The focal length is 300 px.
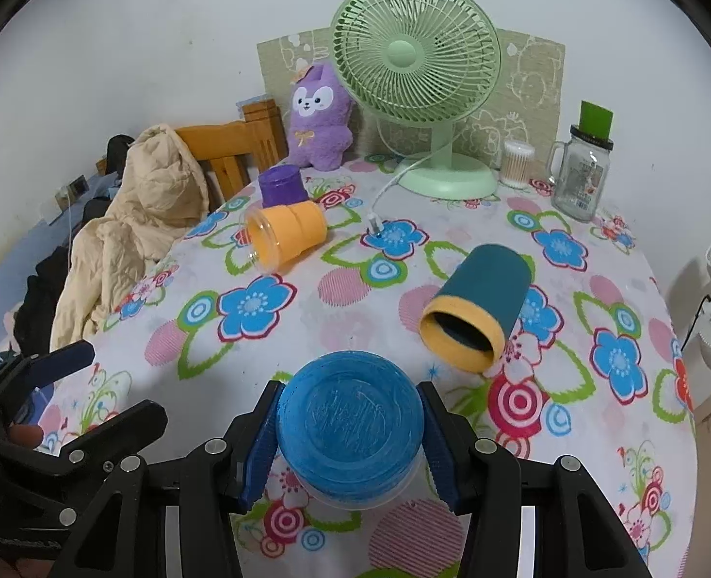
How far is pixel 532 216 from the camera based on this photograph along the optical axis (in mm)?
370

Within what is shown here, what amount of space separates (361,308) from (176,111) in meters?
0.815

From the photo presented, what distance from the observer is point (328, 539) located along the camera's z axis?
0.442 ft

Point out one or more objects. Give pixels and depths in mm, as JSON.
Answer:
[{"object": "blue cup", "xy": [350, 430], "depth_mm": 91}]

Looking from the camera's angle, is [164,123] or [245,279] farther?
[164,123]

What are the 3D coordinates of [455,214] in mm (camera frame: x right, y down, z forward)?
(134, -102, 378)

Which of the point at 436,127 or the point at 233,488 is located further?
the point at 436,127

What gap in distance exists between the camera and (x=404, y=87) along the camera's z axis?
0.293 metres

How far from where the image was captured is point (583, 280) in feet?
0.886

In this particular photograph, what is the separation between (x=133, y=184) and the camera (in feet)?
1.835

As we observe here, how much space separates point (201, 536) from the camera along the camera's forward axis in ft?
0.124

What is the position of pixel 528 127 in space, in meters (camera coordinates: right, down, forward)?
(0.310, -0.298, 0.415)

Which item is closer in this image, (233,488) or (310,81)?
(233,488)

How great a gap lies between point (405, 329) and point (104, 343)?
0.357 m

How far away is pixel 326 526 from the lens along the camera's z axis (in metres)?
0.142

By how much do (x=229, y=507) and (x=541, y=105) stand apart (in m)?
0.616

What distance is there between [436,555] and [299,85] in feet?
2.189

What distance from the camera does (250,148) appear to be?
2.007 ft
